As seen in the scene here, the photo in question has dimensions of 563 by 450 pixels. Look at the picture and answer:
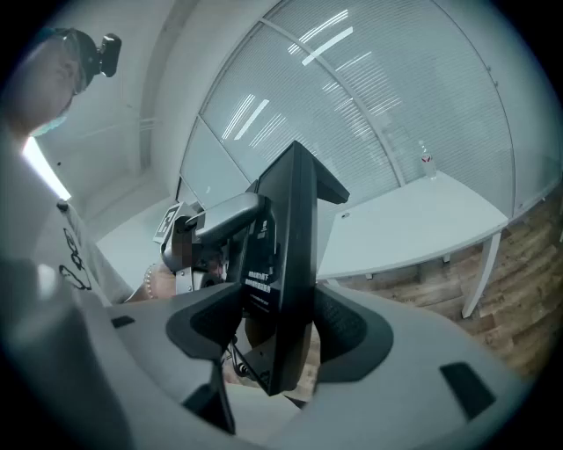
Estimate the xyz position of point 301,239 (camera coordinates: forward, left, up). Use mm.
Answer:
(92, -14, -12)

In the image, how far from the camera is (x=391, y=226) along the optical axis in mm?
529

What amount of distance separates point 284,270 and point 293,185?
0.208ft

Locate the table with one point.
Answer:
[422,224]

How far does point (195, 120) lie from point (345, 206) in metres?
1.805

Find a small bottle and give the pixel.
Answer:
(427,163)

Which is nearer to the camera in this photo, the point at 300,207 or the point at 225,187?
the point at 300,207

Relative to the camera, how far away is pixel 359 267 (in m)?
0.475

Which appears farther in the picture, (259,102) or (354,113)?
(259,102)

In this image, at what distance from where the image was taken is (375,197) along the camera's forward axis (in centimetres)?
85.4

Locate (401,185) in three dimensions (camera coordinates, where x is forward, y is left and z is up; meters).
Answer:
(0.682, -0.789, 0.247)

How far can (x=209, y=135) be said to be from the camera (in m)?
1.171

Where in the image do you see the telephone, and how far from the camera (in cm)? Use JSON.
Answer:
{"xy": [289, 264], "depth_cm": 8.5}

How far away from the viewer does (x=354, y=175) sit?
2.787 feet

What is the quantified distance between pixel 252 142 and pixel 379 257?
3.953 feet

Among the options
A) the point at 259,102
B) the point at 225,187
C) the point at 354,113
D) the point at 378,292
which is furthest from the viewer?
the point at 225,187

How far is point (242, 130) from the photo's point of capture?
3.326ft

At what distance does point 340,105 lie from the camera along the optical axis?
0.642 metres

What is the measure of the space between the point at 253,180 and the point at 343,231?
0.937 metres

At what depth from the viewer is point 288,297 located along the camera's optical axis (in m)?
0.079
